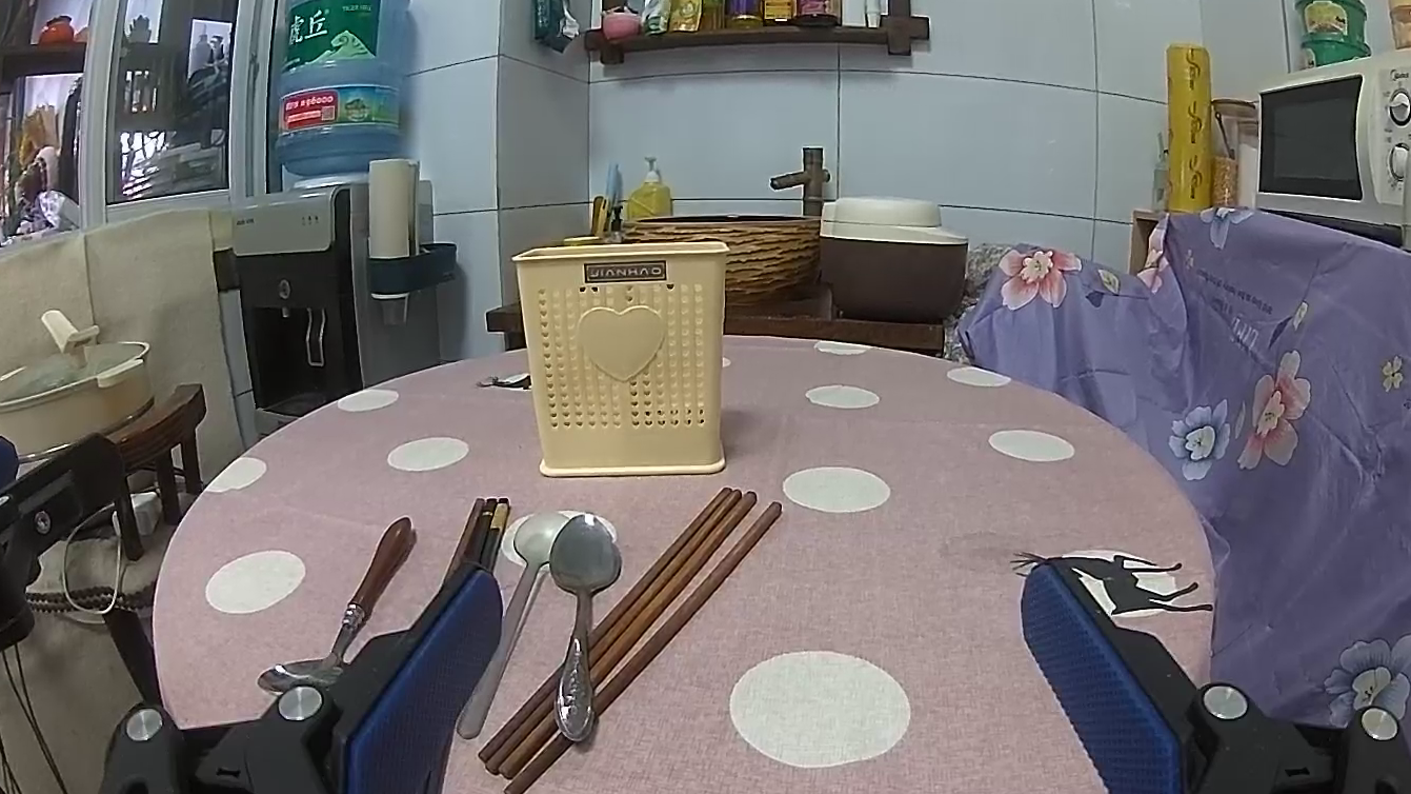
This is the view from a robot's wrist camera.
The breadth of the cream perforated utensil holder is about 13 cm.
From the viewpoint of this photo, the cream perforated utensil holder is 41 cm away.
